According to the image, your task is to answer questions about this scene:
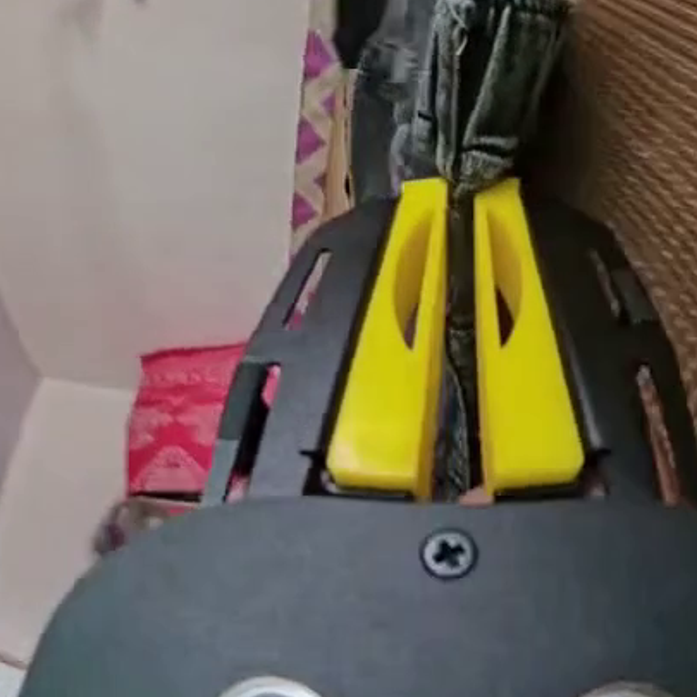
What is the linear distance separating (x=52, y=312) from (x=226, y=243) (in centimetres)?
178.0

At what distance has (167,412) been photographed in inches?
156.01

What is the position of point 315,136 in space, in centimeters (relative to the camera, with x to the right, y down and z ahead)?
(-21.2, -113.2, 252.8)

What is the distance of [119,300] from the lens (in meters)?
3.68

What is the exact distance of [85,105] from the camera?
2.43 metres

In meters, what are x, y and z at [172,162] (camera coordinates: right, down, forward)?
(-1.092, -1.025, 2.743)

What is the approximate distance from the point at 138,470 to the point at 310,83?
3105 millimetres

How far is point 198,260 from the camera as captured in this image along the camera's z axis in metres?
3.37

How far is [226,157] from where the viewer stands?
2718mm

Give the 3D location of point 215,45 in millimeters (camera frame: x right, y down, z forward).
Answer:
(-761, -1468, 2170)

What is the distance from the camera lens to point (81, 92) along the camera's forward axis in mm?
2360

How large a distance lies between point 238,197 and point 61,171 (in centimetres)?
119.0

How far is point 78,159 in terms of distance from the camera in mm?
2710

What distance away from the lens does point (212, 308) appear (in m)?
3.75

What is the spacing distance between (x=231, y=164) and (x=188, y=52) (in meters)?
0.71

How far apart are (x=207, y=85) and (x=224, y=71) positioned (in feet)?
0.43

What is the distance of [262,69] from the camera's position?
227.3 centimetres
